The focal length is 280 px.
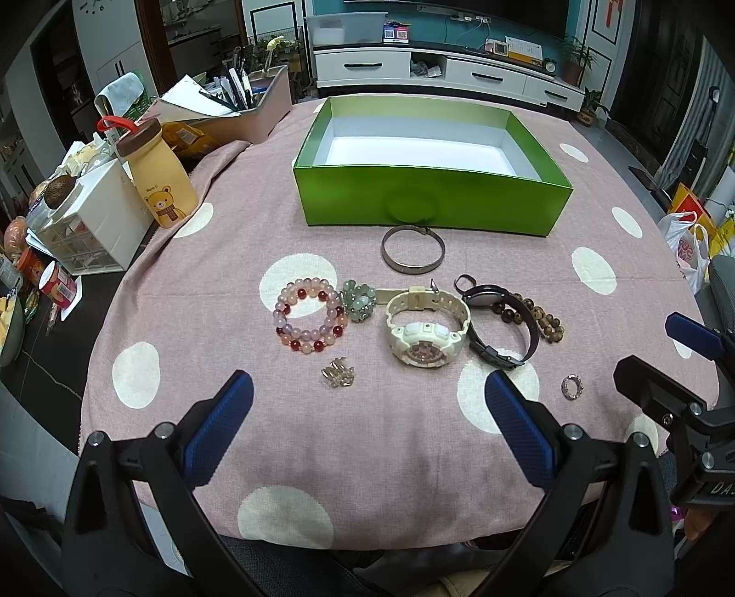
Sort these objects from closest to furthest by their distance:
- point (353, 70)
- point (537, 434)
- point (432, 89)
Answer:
point (537, 434) → point (353, 70) → point (432, 89)

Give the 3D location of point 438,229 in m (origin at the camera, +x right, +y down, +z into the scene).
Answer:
(0.073, -0.063, 0.281)

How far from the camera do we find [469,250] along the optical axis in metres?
0.266

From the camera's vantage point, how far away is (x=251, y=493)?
152 mm

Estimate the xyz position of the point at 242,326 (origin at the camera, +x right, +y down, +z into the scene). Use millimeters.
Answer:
(-108, 31, 226)

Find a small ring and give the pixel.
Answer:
(572, 386)

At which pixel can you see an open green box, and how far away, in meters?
(431, 195), 0.246 meters

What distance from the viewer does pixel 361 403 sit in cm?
19.2

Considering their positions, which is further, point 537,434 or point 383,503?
point 383,503

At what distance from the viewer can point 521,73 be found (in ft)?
4.223

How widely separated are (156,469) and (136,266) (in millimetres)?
297

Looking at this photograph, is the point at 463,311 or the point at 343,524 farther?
the point at 463,311

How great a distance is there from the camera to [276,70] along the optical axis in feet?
1.346

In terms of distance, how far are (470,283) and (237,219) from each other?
0.263m

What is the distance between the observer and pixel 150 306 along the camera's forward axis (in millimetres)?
236

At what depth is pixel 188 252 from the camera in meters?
0.274

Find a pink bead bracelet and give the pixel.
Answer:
(308, 314)

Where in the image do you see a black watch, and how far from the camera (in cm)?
(496, 328), 22.0 cm

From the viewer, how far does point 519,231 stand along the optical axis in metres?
0.273

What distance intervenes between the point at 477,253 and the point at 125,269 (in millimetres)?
426

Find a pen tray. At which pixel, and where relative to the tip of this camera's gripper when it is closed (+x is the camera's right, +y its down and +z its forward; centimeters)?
(257, 108), offset (-17.4, -32.4, 22.4)

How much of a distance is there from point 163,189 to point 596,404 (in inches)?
20.11

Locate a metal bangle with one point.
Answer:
(412, 250)
